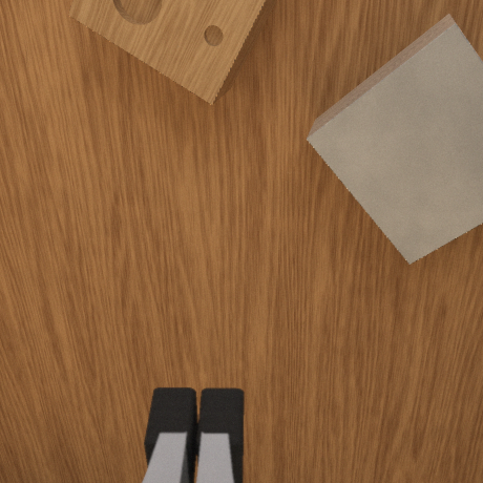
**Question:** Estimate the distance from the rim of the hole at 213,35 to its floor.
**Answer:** about 6 millimeters

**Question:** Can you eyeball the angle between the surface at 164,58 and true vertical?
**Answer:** about 90°

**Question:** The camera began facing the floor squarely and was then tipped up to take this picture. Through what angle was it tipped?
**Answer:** about 32°

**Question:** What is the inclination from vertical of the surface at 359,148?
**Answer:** about 90°

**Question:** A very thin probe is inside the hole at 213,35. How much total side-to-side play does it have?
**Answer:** about 15 millimeters

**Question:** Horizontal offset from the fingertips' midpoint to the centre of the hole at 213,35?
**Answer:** about 100 millimeters

